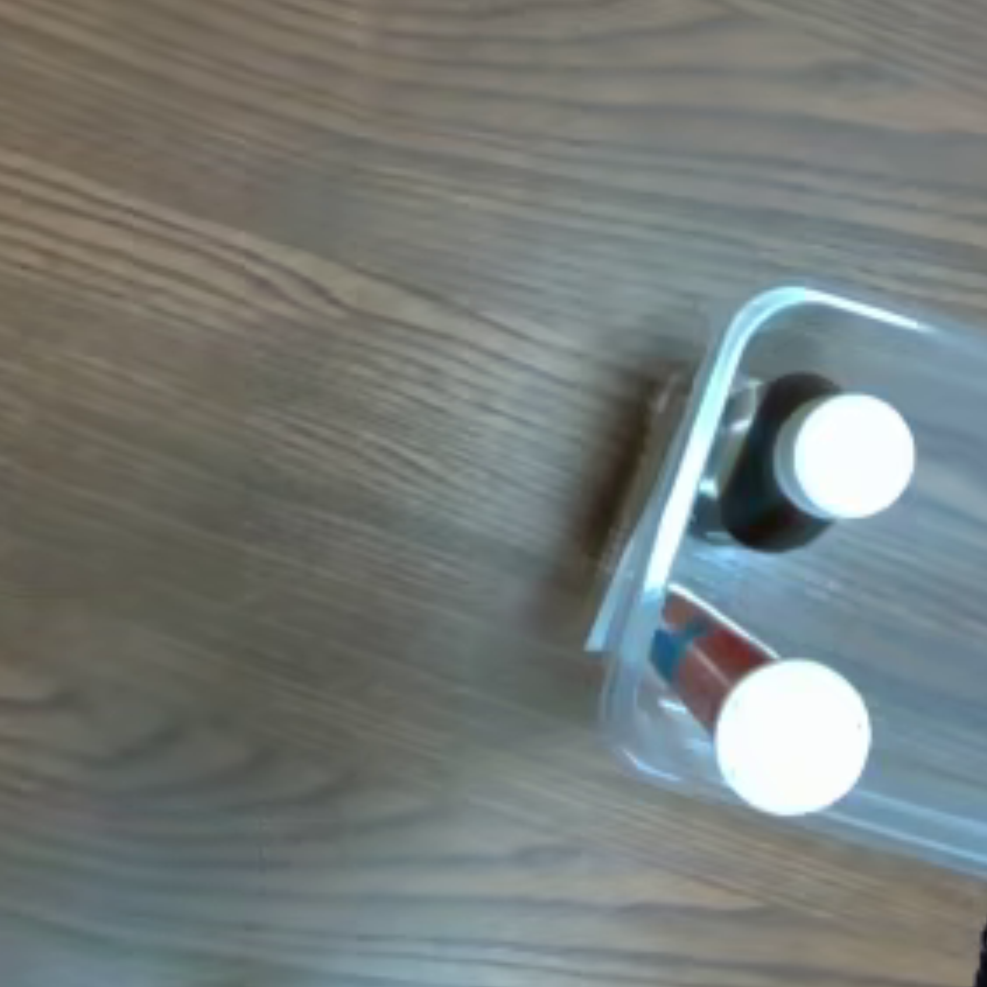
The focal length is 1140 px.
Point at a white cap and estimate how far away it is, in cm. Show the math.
Pixel: (792, 733)
Edge pixels: (737, 683), (846, 792)
Size in pixels = √((846 - 737)² + (792 - 683)²) = 154 px
Real size ≈ 3.4 cm
Depth = focal length · real size / size in pixels = 1140 · 3.4 / 154 = 25.2 cm
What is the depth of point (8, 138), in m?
0.37
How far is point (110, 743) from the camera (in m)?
0.38
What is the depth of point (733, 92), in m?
0.38
